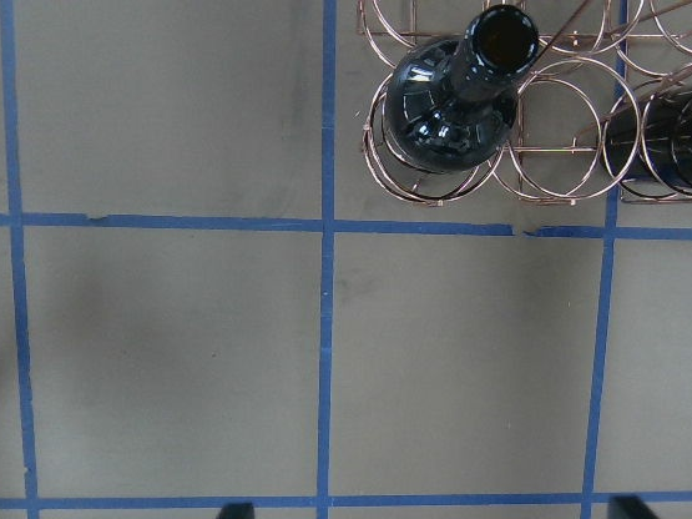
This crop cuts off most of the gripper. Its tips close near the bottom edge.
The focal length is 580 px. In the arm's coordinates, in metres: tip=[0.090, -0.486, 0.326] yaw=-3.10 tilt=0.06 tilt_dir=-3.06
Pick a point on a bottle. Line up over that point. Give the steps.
Bottle: pixel (451, 94)
Spot straight below the gripper: (375, 334)
Error right in the image ≈ 0.029 m
Error up in the image ≈ 0.143 m
Image right, in the arm's axes = (cos(yaw), sin(yaw)) = (cos(-3.10), sin(-3.10)) = (-0.999, -0.042)
Image up, in the arm's axes = (-sin(yaw), cos(yaw)) = (0.042, -0.999)
Move = error right * image right + error up * image up = 0.029 * (-0.999, -0.042) + 0.143 * (0.042, -0.999) = (-0.023, -0.144) m
Target = tip + move = (0.090, -0.486) + (-0.023, -0.144) = (0.067, -0.630) m
Distance to move = sqrt((-0.023)^2 + (-0.144)^2) = 0.146 m
Lined up to begin with (within 0.02 m)? 0.146 >= 0.02, so no
